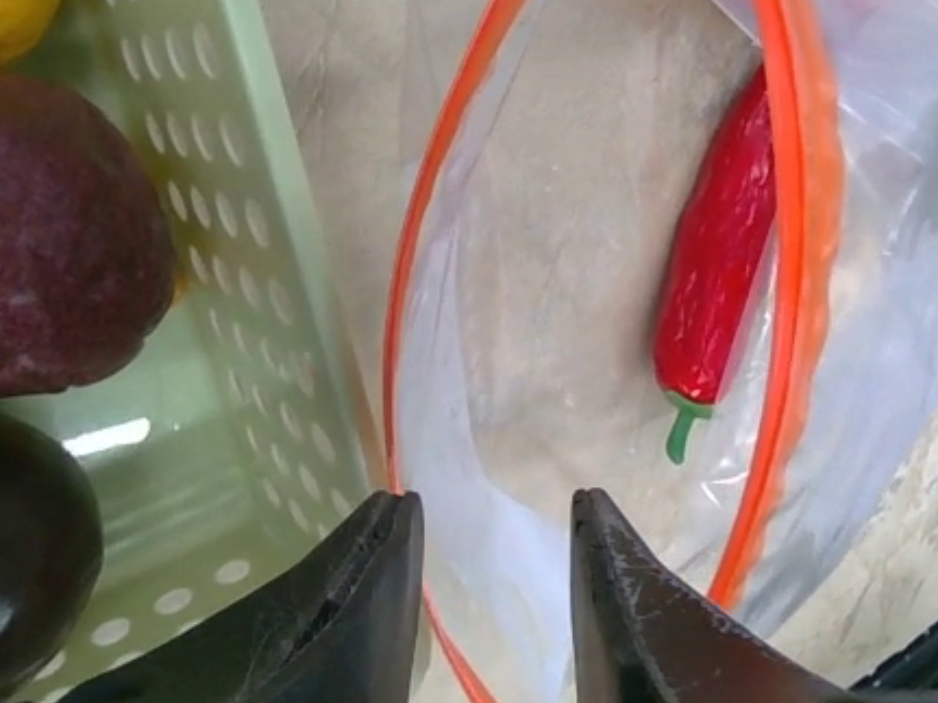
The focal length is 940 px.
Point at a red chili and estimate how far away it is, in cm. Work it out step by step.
Pixel: (723, 225)
Opposite edges: (670, 251), (756, 278)
Apparent size = √((756 − 670)² + (278 − 251)²) = 90 px
True size ≈ 2.9 cm
Depth = focal length × true size ÷ apparent size = 940 × 2.9 ÷ 90 = 30.3 cm
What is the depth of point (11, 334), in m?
0.141
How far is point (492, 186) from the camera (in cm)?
27.2
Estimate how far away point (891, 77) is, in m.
0.354
